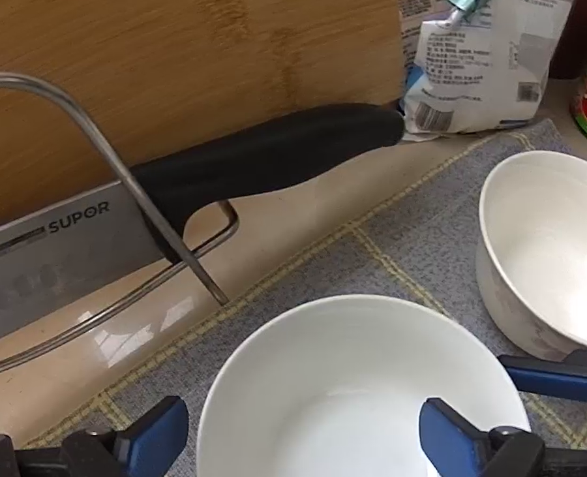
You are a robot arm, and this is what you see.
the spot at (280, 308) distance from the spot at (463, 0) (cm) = 19
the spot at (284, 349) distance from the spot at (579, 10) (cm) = 35
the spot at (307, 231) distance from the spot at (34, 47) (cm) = 16
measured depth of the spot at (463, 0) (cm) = 23
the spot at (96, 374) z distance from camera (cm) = 20
